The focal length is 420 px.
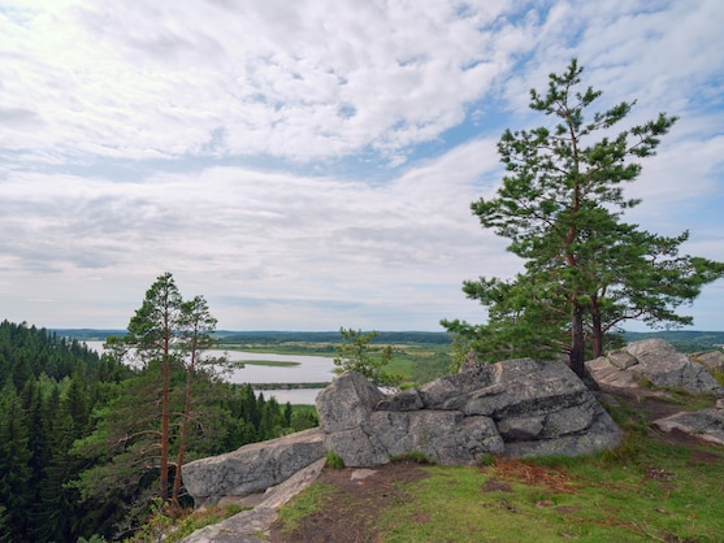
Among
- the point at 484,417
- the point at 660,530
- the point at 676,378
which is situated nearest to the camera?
the point at 660,530

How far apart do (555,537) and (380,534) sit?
3.45 m

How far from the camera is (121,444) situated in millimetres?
21977

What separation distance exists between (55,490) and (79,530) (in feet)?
13.8

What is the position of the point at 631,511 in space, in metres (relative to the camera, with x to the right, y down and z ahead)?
(5.89, 5.28, 9.53)

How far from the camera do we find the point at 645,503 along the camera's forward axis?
10005 mm

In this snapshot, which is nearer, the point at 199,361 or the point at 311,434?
the point at 311,434

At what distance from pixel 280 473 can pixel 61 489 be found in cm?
3218

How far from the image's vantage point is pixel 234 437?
144ft

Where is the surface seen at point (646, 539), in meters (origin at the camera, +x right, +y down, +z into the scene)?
(5.42, 5.13, 8.30)

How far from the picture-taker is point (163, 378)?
20389mm

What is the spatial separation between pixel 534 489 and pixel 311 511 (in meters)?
5.65

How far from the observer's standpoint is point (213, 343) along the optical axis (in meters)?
20.6

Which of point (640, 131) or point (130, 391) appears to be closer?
point (640, 131)

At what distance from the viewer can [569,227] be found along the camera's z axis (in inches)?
643

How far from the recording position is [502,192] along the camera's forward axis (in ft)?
52.8

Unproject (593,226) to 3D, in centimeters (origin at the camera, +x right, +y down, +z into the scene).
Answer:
(838, -162, 1572)

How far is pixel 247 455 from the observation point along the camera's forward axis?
47.9ft

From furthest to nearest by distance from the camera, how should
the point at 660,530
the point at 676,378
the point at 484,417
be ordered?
the point at 676,378 > the point at 484,417 > the point at 660,530

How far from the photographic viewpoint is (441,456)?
13.1 metres

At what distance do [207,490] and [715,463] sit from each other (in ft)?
51.8

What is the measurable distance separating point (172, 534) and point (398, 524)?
6.62m

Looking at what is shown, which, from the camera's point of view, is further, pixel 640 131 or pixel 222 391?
pixel 222 391
